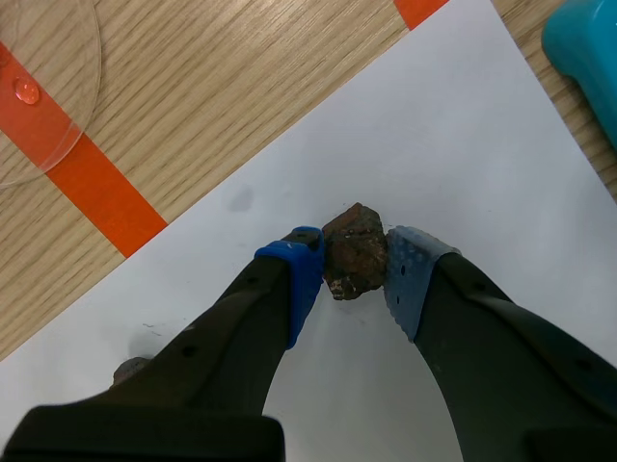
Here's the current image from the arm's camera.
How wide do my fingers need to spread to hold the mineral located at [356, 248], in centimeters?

2.1

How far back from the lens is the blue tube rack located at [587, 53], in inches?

3.9

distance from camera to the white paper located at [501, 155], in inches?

4.6

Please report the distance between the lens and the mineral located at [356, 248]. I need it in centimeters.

12.9

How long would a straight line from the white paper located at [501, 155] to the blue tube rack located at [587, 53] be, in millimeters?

32

